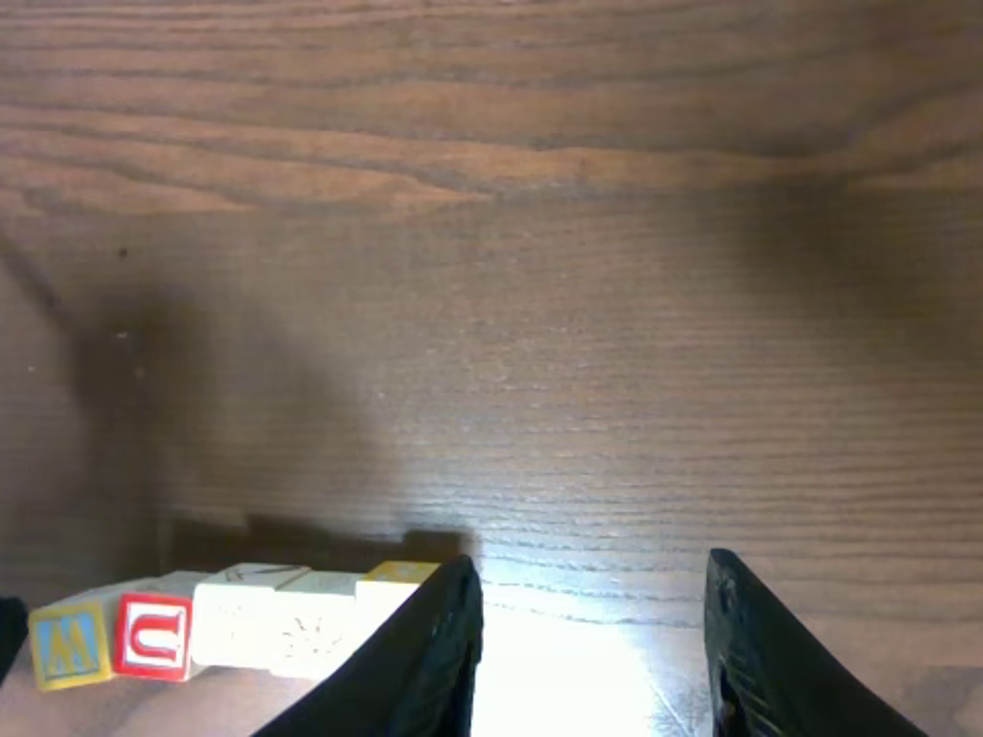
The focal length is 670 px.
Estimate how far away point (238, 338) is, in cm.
27.5
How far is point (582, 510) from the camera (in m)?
0.26
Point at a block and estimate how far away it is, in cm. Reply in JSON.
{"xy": [156, 611], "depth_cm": 24.1}
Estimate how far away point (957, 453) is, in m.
0.25
